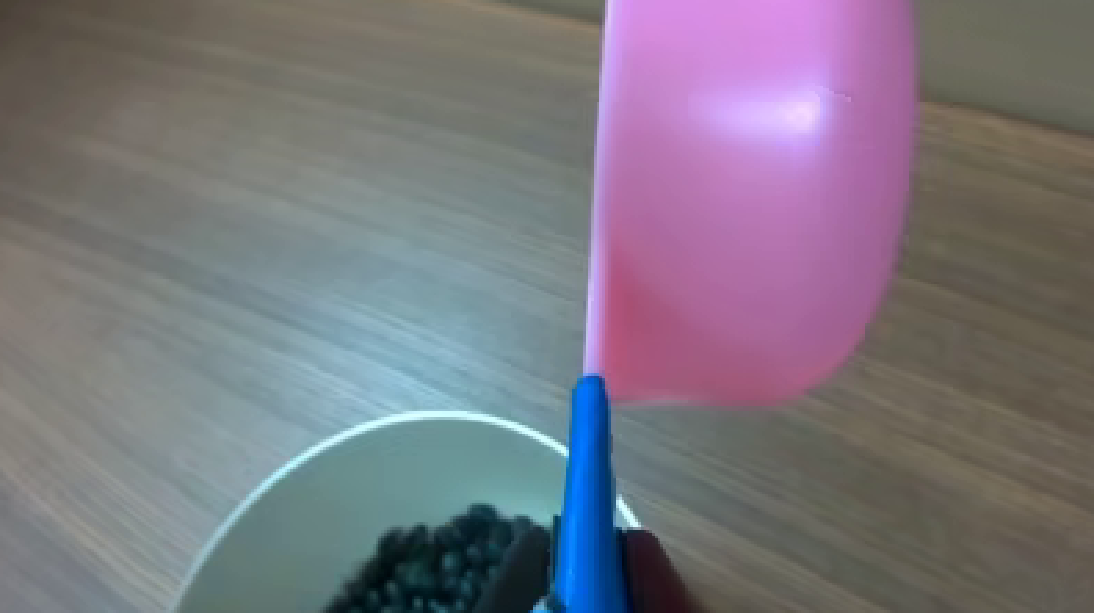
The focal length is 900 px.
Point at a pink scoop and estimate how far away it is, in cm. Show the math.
Pixel: (761, 56)
Edges: (601, 115), (913, 137)
Size in the image = √((913 − 601)² + (137 − 115)²) = 313 px
True size ≈ 3.8 cm
Depth = focal length × true size / size in the image = 900 × 3.8 / 313 = 10.9 cm
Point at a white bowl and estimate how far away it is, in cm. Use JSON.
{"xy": [418, 465], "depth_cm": 31.2}
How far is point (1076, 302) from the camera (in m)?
0.36
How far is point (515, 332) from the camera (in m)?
0.42
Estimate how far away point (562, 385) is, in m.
0.40
